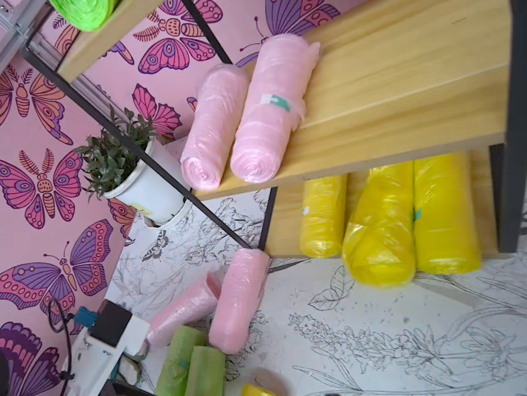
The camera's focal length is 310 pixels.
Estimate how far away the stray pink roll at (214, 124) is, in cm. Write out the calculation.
Actual size ≈ 14.0 cm
Edge pixels: (197, 189), (230, 65)
Size in the image = √((230 - 197)² + (189 - 65)²) = 128 px
Distance = focal length × actual size / size in the image = 310 × 14.0 / 128 = 33.9 cm
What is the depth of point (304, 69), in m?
0.297
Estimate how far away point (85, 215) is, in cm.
77.7
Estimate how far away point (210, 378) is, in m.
0.402
